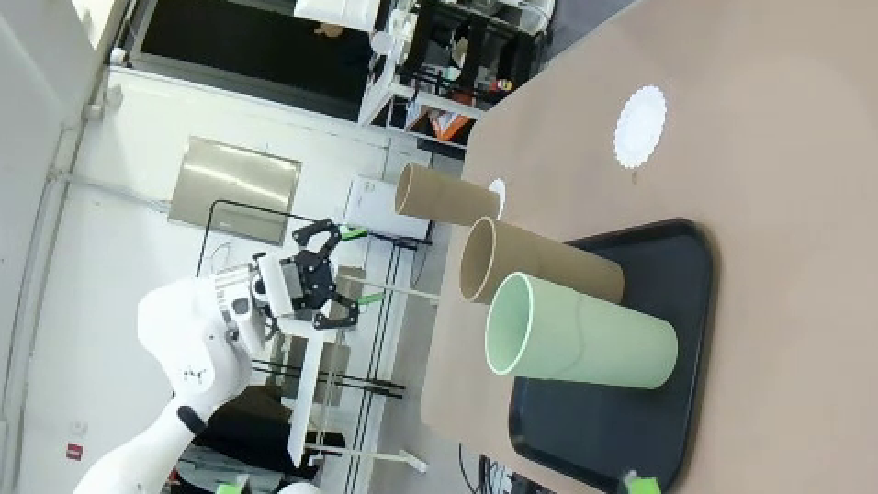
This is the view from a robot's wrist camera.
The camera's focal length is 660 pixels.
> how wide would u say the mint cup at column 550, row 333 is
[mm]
The true width of the mint cup at column 550, row 333 is 71 millimetres.
